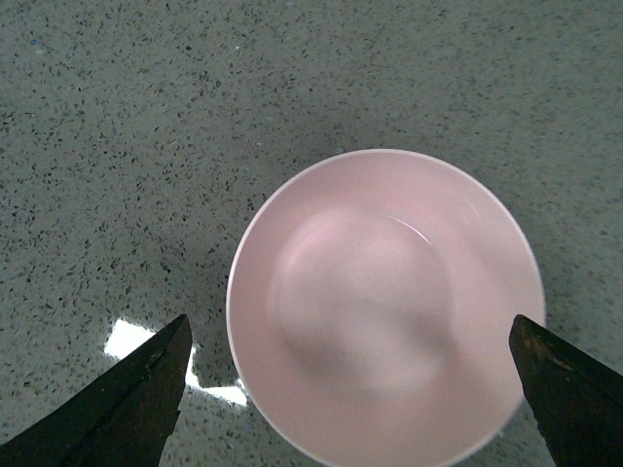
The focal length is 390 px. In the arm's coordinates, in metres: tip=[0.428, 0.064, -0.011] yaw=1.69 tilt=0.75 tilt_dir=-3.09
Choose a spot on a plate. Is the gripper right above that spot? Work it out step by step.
Plate: pixel (384, 274)
Where the gripper would land: (315, 325)
Offset right in the image ≈ 0.033 m
Offset up in the image ≈ 0.024 m
Image right, in the arm's axes = (cos(yaw), sin(yaw)) = (cos(1.69), sin(1.69)) = (-0.119, 0.993)
Image up, in the arm's axes = (-sin(yaw), cos(yaw)) = (-0.993, -0.119)
Move = offset right * image right + offset up * image up = 0.033 * (-0.119, 0.993) + 0.024 * (-0.993, -0.119) = (-0.028, 0.030) m
Goal = tip + move = (0.428, 0.064) + (-0.028, 0.030) = (0.400, 0.094) m
Length of the move = sqrt((-0.028)^2 + 0.030^2) = 0.041 m
Lined up (within 0.02 m)? 0.041 >= 0.02, so no
